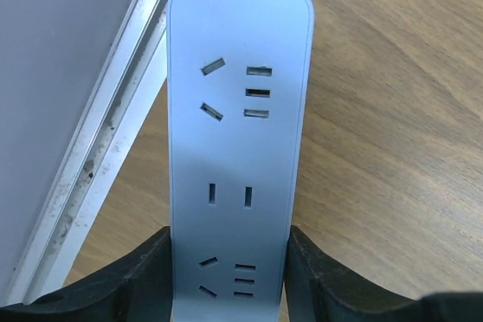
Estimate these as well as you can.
Suppose a radar at the camera lens pinged once. Would the echo off the aluminium rail located at (94, 182) arrive before the echo off the white power strip located at (238, 173)?
No
If the gripper closed right now aiming at the aluminium rail located at (94, 182), on which side of the gripper, from the camera's view, would the aluminium rail located at (94, 182) be left behind, left or right?
Left
In the camera's view, shifting the gripper which way, right or left, would widen the sideways gap to the aluminium rail located at (94, 182)?
Right
